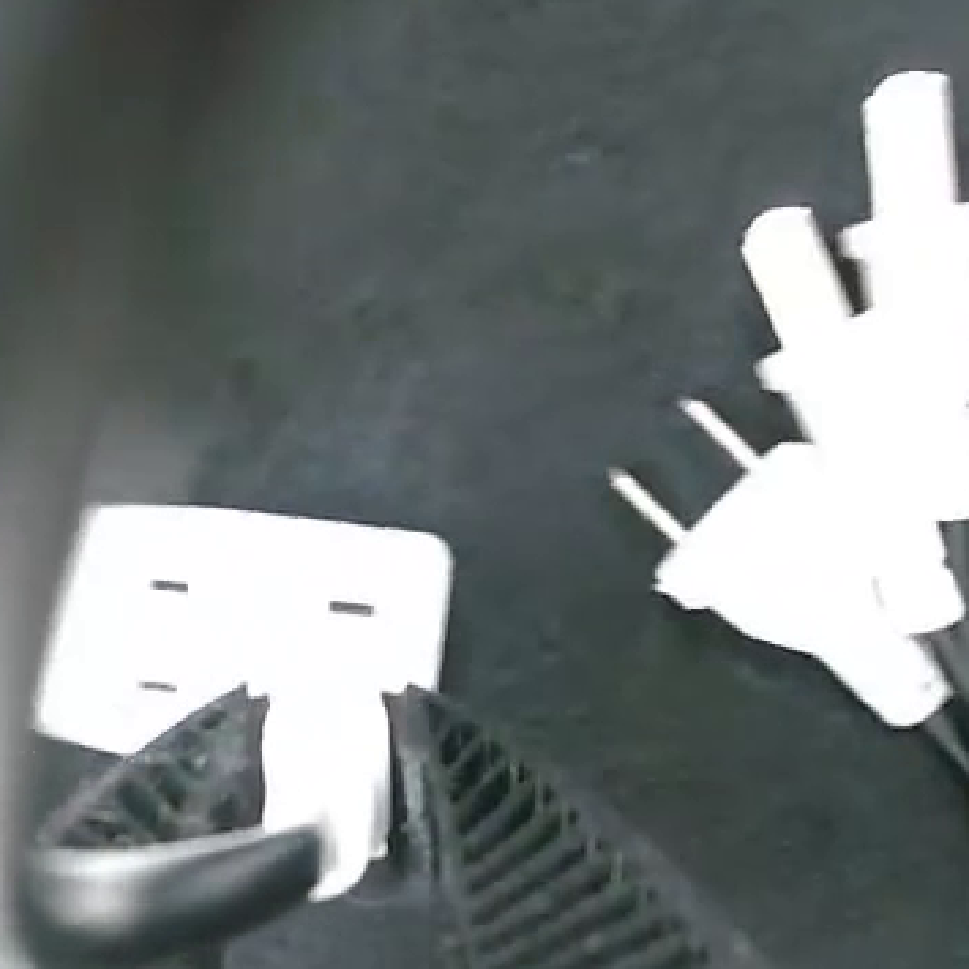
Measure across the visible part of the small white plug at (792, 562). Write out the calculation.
Actual size ≈ 2.2 cm
Edges: (751, 635), (834, 491)
Apparent size = sqrt((834 - 751)^2 + (635 - 491)^2) = 166 px
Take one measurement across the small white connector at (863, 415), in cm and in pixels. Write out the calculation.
Actual size ≈ 1.4 cm
Edges: (814, 442), (915, 388)
Apparent size = sqrt((915 - 814)^2 + (442 - 388)^2) = 115 px
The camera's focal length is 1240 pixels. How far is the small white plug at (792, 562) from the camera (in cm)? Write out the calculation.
Depth = focal length * actual size / apparent size = 1240 * 2.2 / 166 = 16.4 cm
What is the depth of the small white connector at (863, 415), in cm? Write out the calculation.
Depth = focal length * actual size / apparent size = 1240 * 1.4 / 115 = 15.1 cm
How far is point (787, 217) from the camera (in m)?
0.157
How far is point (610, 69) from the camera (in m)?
0.159
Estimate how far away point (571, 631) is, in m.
0.167
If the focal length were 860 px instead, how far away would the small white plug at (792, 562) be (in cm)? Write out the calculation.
Depth = focal length * actual size / apparent size = 860 * 2.2 / 166 = 11.4 cm
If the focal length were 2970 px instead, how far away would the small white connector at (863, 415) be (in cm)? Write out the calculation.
Depth = focal length * actual size / apparent size = 2970 * 1.4 / 115 = 36.2 cm
